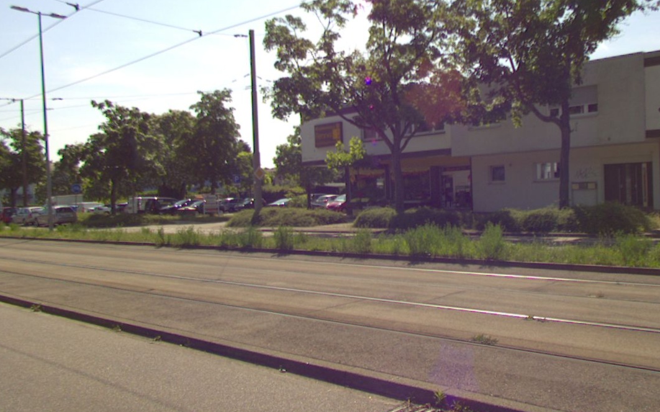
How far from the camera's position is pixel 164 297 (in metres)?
10.2

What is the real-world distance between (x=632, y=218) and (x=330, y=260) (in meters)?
11.5

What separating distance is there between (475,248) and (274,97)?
592 inches

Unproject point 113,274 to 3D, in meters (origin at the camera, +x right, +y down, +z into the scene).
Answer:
(-4.72, 1.46, 13.98)

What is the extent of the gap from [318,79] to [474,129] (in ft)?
33.9

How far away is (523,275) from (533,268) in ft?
2.07

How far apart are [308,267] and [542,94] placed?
12264 mm

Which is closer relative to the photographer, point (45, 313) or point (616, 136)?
point (45, 313)

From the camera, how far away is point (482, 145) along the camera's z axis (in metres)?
31.6

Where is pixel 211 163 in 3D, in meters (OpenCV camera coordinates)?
(-9.35, -3.28, 50.02)

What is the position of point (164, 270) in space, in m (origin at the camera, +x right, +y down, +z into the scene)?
(-3.68, 1.41, 14.16)

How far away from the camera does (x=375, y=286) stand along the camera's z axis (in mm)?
10152

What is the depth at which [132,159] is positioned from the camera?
4649 cm

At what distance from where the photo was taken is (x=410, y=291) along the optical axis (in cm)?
947

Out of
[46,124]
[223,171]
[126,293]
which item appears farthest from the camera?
[223,171]

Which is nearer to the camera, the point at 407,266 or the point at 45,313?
the point at 45,313

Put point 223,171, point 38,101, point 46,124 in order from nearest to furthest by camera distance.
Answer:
point 38,101
point 46,124
point 223,171

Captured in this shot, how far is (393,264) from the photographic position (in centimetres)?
1319

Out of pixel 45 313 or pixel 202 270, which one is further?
pixel 202 270

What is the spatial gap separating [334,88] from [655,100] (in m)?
13.7

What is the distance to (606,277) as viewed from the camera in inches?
390

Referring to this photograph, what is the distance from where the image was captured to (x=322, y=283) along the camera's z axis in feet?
35.1

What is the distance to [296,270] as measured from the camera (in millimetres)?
13195
